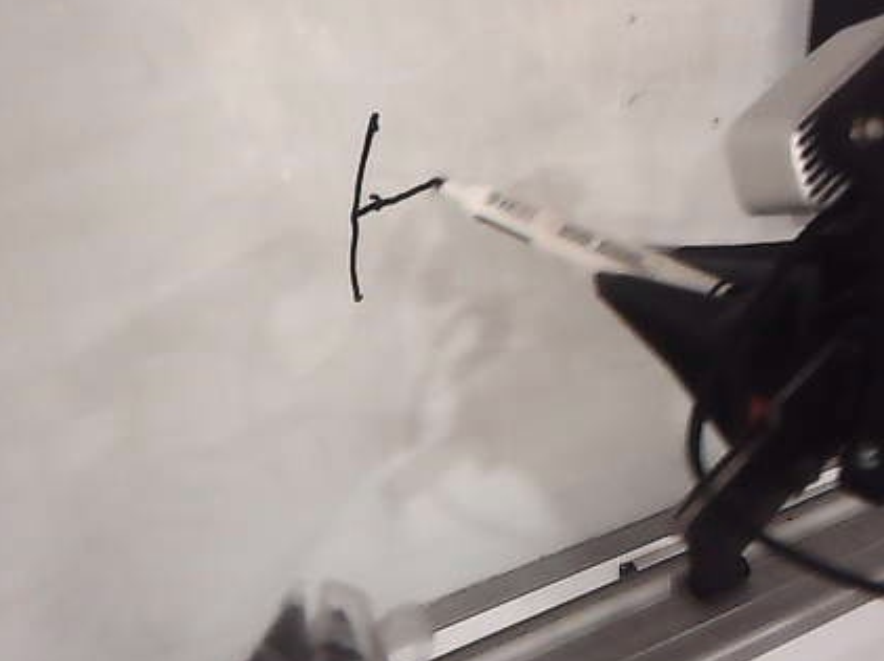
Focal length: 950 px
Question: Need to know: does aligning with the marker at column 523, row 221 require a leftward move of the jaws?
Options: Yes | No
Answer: No

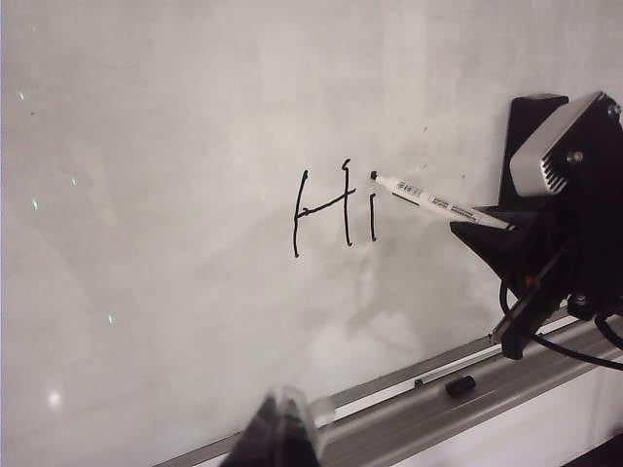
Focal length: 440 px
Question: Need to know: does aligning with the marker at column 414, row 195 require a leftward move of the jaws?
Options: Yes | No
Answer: No

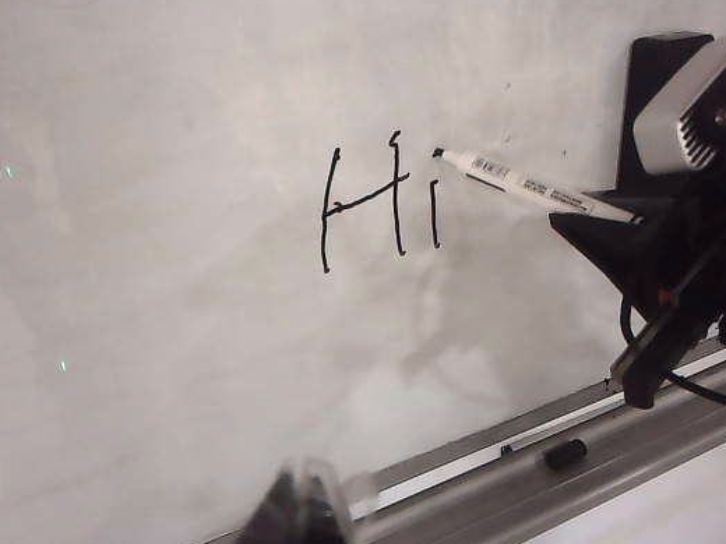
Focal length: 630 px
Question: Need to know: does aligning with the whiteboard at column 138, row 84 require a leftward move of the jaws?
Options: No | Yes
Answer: Yes

